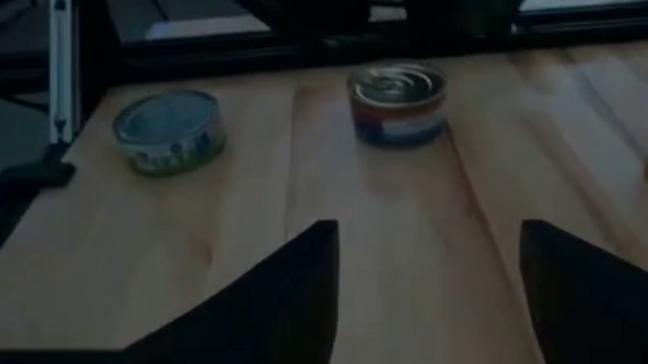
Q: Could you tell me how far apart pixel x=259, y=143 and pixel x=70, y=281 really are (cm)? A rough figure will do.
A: 18 cm.
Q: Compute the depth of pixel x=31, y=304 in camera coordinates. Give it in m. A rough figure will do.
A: 0.34 m.
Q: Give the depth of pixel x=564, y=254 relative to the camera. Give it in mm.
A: 85 mm.
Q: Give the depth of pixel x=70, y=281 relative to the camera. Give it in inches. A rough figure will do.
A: 14 in.
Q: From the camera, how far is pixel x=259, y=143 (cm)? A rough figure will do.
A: 46 cm.
